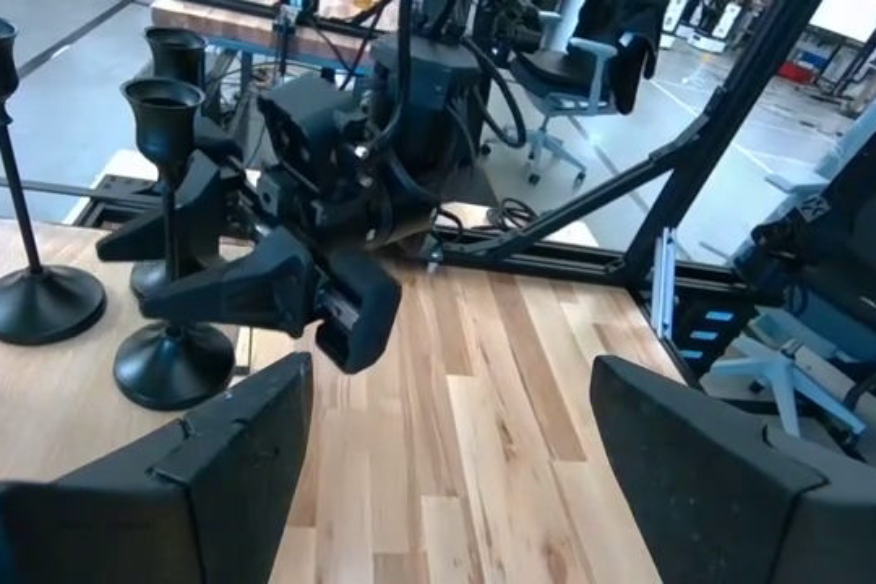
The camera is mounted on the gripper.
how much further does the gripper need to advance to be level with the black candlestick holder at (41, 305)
about 19.9 centimetres

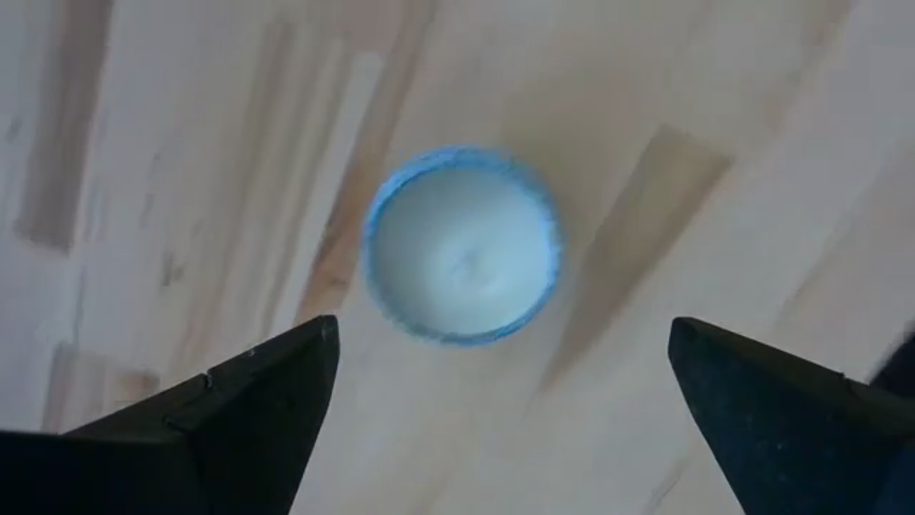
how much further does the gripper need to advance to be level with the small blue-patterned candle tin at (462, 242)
about 5.0 centimetres

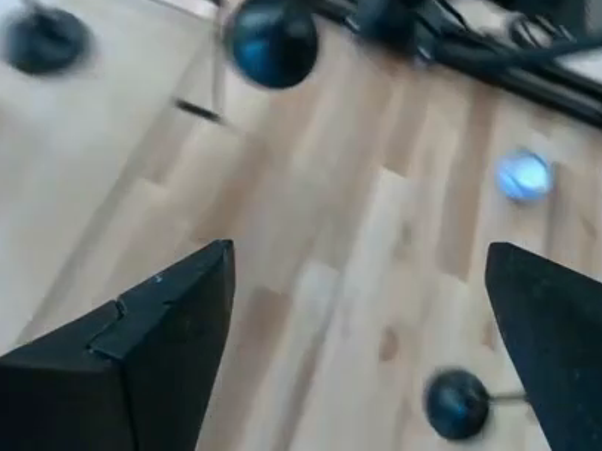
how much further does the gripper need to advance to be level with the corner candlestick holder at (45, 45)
about 30.6 centimetres

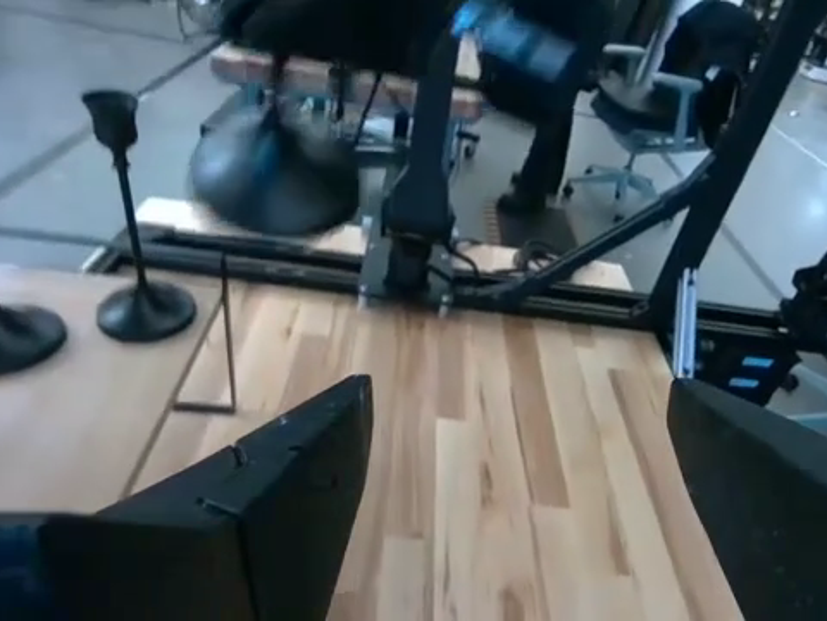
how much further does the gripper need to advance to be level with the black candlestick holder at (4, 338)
about 24.7 centimetres

